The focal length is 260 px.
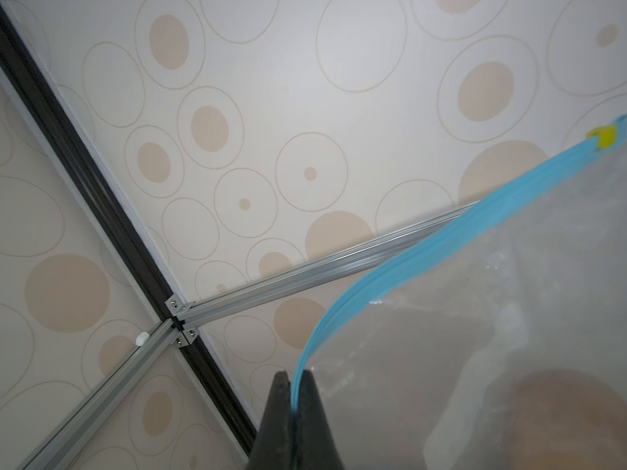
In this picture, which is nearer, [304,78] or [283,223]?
[304,78]

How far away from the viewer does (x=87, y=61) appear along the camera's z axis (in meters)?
0.338

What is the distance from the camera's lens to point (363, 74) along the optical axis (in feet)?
1.051

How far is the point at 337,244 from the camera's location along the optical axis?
1.322 ft

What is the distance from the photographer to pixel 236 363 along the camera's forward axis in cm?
51.4

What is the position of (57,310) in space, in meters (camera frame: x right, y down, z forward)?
(-0.338, 0.094, 0.321)

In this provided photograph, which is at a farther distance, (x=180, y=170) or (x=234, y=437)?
(x=234, y=437)

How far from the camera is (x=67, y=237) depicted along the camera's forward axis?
359 millimetres

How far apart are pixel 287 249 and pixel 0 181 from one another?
0.383m

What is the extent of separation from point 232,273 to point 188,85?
0.890 ft

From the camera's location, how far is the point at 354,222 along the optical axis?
1.274 feet

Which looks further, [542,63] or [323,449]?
[542,63]

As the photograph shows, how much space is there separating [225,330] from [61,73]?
1.491 feet

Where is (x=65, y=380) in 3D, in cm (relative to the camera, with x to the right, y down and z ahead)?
(-31.2, 17.1, 30.7)

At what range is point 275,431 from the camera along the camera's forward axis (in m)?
0.067

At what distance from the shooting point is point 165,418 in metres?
0.414

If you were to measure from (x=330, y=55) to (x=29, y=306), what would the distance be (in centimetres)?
46.5

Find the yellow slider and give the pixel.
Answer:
(604, 136)
